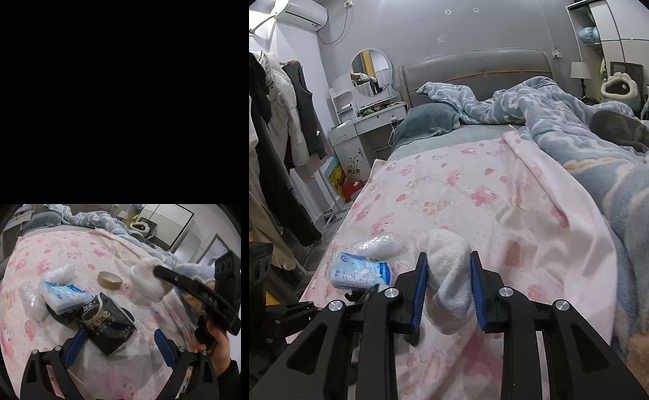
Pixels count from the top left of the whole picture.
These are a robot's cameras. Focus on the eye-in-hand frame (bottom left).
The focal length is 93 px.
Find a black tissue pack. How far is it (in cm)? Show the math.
Position in the image: (108, 324)
Endpoints: (89, 302), (124, 342)
Apparent size = √((124 - 89)² + (342 - 302)²) = 53 px
Actual size ≈ 6.5 cm
Distance = focal length · actual size / apparent size = 93 · 6.5 / 53 = 11.4 cm
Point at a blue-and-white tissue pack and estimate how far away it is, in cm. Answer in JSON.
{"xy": [64, 294], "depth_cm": 9.0}
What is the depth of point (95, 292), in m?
0.169
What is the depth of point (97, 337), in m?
0.102
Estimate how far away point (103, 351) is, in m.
0.101
